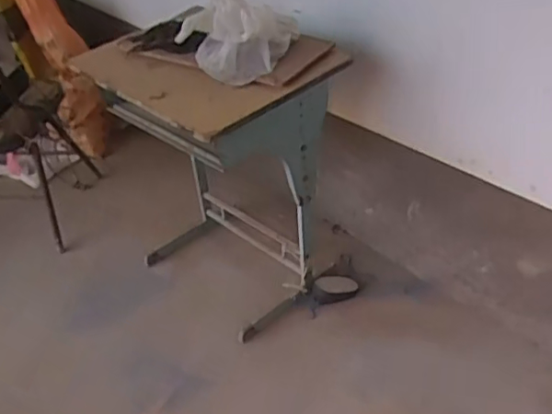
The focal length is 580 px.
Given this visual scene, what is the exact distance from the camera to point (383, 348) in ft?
6.01

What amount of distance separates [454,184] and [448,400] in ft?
2.21

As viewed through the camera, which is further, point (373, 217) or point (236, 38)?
point (373, 217)

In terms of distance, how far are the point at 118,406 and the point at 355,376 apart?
0.69 m

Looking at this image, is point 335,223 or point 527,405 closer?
point 527,405

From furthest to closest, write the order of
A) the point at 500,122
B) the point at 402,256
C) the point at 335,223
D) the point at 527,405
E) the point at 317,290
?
1. the point at 335,223
2. the point at 402,256
3. the point at 317,290
4. the point at 527,405
5. the point at 500,122

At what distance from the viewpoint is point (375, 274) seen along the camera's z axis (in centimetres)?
217.2

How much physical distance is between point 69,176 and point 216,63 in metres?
1.24

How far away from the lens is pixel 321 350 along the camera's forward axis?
180.8 centimetres

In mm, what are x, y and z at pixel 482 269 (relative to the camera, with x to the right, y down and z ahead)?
(657, 198, 1852)

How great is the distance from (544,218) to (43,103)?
1806 mm

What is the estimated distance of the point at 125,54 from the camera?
66.10 inches

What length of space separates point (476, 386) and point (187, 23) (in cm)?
128.7

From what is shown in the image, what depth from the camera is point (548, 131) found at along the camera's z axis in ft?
4.29

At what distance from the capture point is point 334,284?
2024 mm

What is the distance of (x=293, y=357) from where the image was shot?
178.5cm

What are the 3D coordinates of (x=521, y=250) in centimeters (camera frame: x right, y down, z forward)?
(71.0, 12.7, 168.5)

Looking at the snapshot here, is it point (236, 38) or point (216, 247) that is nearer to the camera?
point (236, 38)

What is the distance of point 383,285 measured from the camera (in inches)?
82.35

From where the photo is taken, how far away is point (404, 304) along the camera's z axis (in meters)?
1.97

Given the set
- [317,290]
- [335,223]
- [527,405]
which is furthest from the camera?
[335,223]

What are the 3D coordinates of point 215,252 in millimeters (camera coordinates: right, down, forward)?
(-235, 177, 2265)

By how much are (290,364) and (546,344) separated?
75.0 cm
